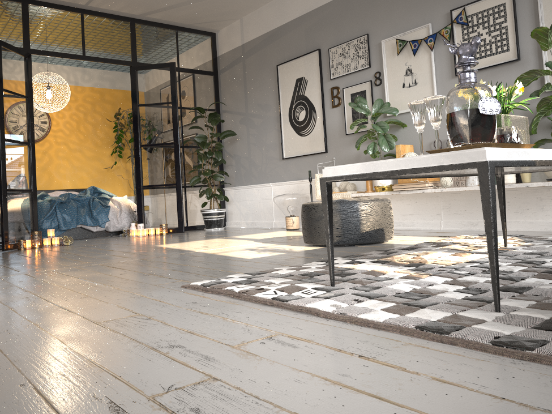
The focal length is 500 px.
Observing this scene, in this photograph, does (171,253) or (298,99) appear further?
(298,99)

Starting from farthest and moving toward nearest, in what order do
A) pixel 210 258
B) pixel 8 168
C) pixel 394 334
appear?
pixel 8 168
pixel 210 258
pixel 394 334

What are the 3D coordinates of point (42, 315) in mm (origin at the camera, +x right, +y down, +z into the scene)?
(-905, 419, 1969)

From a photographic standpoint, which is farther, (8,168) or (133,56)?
(133,56)

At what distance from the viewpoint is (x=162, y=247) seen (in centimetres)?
475

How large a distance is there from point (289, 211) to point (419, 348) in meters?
4.67

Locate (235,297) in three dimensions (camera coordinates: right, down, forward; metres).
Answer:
(-0.16, 0.36, 2.04)

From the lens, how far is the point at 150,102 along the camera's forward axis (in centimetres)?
674

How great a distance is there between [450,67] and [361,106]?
0.88m

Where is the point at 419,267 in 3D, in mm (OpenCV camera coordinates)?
(693, 292, 2449)

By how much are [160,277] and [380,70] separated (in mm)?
3456

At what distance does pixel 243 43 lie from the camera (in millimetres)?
7044

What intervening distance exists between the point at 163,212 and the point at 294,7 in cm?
317

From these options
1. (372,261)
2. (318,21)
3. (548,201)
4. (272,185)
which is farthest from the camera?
(272,185)

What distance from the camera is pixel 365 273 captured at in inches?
91.8

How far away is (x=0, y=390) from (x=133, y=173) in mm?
8268

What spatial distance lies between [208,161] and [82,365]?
19.1 feet

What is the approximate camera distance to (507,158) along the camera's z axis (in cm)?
158

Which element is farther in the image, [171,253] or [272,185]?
[272,185]

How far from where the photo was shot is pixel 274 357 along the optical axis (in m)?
1.28

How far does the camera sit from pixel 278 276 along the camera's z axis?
7.91 feet

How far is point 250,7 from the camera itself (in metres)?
6.64

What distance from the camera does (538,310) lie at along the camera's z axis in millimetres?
1500
